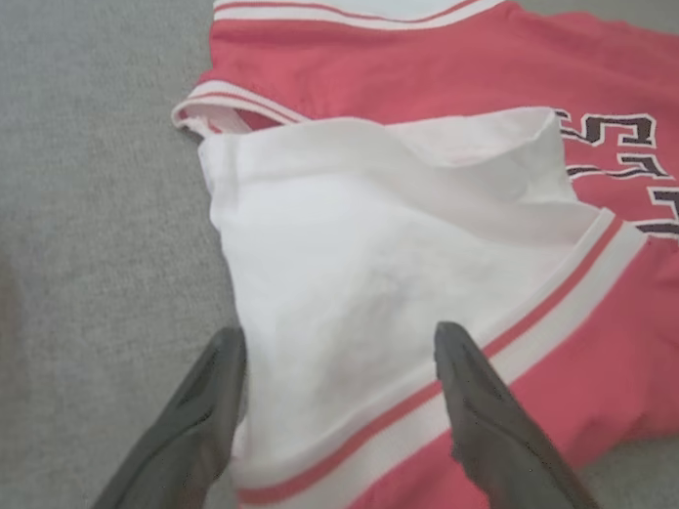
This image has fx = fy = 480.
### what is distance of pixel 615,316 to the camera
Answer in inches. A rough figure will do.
6 inches

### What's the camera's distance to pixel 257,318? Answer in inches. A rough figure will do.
5 inches

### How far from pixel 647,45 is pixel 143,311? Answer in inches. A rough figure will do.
12 inches

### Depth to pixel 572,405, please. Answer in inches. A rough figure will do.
5 inches

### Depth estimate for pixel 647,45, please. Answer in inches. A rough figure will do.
11 inches

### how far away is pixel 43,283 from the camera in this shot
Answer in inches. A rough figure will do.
5 inches

